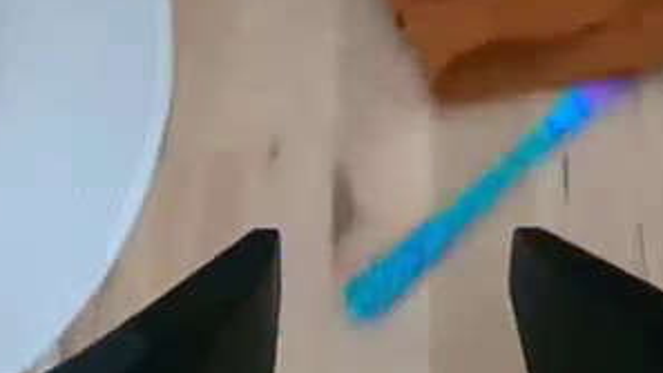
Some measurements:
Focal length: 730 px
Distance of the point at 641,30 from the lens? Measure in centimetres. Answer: 30.0 centimetres
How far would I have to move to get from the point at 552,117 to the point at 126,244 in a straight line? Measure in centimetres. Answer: 20.3 centimetres
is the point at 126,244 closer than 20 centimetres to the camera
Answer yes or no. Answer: no
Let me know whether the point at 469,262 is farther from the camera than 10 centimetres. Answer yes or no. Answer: yes
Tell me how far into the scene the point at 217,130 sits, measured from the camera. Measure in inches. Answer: 13.6 inches
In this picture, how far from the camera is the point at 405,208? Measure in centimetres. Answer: 31.8 centimetres
